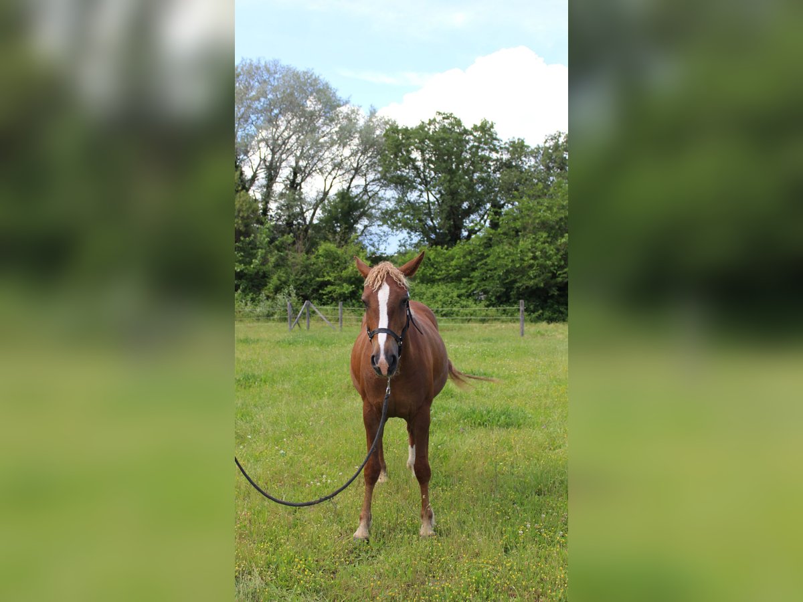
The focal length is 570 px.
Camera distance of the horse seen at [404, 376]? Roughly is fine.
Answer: around 320 cm
